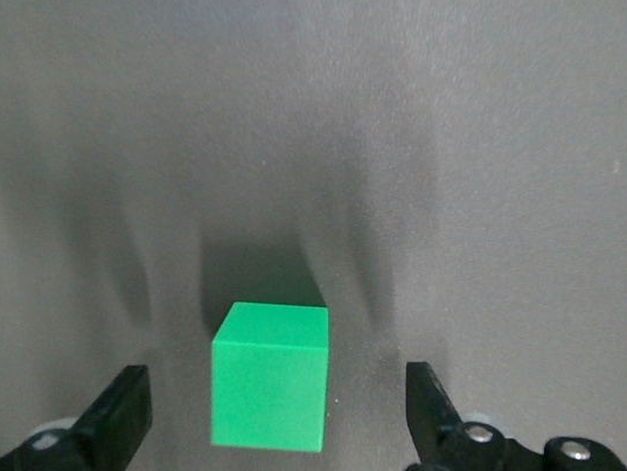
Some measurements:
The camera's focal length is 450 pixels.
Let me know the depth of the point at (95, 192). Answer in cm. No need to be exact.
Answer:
Maybe 16 cm.
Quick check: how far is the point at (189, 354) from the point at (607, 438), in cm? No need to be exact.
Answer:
Around 16 cm, point to point.
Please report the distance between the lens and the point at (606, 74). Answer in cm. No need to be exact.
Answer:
Around 15 cm.
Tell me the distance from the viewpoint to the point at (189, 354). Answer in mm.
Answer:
Approximately 169 mm.
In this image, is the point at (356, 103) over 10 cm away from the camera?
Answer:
Yes.
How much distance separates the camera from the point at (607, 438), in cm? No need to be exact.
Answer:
I'd estimate 17 cm.
